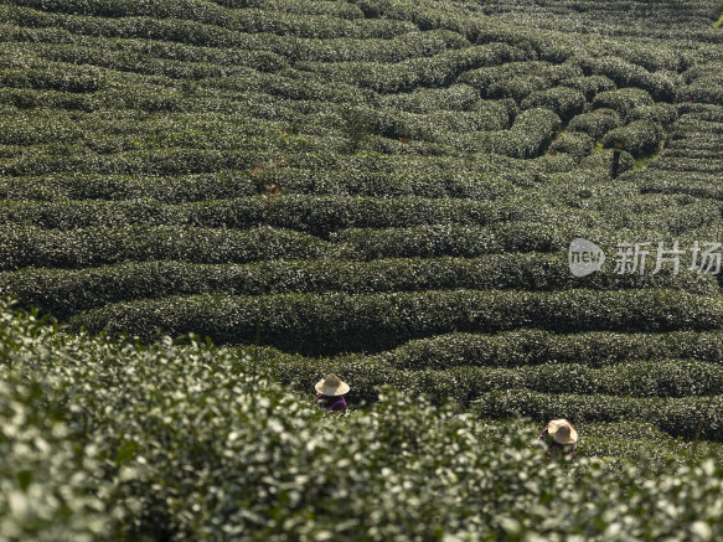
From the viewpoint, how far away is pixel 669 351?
2703 centimetres

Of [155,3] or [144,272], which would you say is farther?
[155,3]

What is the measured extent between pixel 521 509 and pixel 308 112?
31.8 m

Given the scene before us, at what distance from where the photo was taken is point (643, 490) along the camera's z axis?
10.4 meters

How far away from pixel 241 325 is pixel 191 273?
115 inches

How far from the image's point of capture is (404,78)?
45550 millimetres

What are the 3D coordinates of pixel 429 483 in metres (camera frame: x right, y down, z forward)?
(0.97, 3.02, 10.08)

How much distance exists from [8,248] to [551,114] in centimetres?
3465

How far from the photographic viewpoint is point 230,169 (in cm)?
3121

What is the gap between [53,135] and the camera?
102 feet

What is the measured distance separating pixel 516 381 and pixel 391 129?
64.5 feet

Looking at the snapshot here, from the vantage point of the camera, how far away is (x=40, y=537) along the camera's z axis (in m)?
5.99

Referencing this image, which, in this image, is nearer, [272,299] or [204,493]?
[204,493]

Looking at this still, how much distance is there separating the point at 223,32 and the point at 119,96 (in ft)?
32.8

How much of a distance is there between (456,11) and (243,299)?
129ft

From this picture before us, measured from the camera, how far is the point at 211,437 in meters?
10.4

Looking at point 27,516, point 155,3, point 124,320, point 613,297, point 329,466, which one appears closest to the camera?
point 27,516

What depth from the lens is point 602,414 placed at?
23.9 m

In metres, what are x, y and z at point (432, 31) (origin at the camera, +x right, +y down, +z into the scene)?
(5.13, -17.41, 50.88)

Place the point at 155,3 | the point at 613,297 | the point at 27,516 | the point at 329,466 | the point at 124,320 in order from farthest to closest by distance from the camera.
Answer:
the point at 155,3, the point at 613,297, the point at 124,320, the point at 329,466, the point at 27,516

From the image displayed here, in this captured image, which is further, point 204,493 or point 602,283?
point 602,283

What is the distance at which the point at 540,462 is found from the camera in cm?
1111

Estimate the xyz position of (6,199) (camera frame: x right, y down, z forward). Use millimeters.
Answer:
(-13812, -2801, 27032)
